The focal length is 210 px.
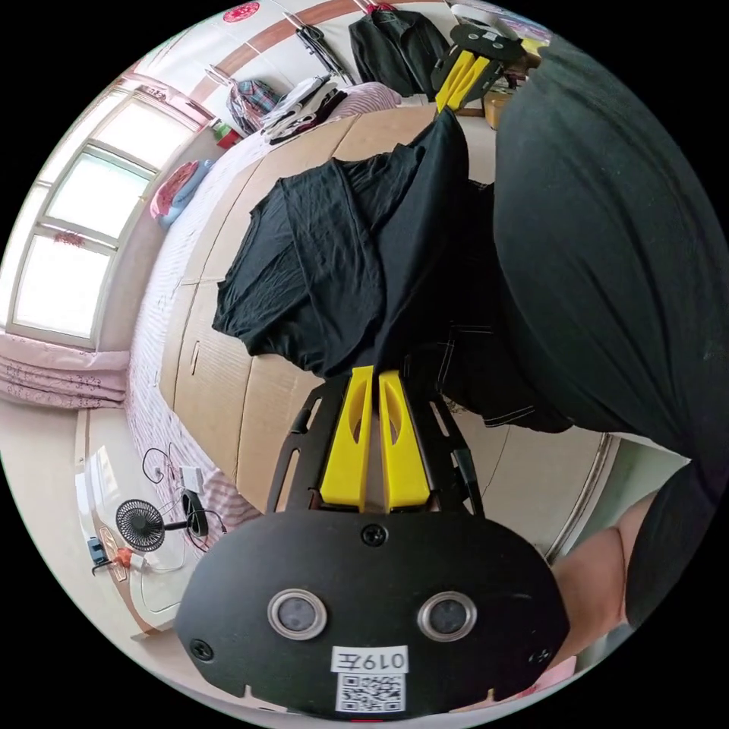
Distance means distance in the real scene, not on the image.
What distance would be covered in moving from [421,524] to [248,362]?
44.6 centimetres

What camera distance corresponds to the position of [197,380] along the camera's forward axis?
515 millimetres

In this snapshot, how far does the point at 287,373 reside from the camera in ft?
1.156

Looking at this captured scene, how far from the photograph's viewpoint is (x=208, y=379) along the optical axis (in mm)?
482

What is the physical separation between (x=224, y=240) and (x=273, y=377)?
1.907 feet

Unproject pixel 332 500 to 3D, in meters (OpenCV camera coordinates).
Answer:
(-0.012, 0.042, 0.061)

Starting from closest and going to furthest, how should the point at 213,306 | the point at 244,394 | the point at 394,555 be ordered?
1. the point at 394,555
2. the point at 244,394
3. the point at 213,306

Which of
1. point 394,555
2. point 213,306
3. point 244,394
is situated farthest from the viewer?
point 213,306

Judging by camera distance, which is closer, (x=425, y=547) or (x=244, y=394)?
(x=425, y=547)

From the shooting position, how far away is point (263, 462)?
366 millimetres

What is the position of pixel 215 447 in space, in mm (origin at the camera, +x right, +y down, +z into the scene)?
(-401, 201, 455)

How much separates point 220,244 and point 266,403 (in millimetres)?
612

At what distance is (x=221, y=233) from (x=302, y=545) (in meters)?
0.920

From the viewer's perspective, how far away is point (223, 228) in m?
0.574

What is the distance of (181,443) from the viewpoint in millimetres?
578

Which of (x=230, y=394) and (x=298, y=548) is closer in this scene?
(x=298, y=548)

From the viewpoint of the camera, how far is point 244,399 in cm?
40.4

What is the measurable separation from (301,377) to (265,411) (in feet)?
0.361

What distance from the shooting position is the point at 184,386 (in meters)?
0.558

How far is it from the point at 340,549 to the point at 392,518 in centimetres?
1.6

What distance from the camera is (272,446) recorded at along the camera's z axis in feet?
1.167

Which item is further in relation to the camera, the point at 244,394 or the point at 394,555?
the point at 244,394

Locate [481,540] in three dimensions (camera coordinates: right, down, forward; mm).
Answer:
(31, 47, 43)
